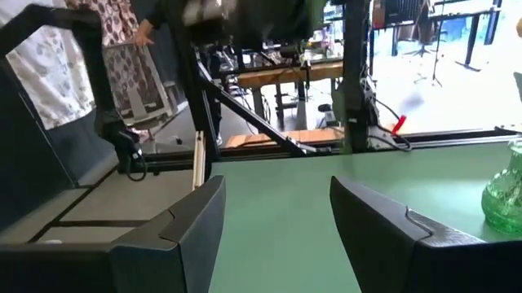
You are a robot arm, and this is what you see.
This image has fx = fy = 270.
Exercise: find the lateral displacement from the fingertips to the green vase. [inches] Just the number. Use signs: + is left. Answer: -12.8
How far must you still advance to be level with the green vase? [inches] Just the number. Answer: 8.8
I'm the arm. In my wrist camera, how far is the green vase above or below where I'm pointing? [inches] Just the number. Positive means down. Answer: 5.3
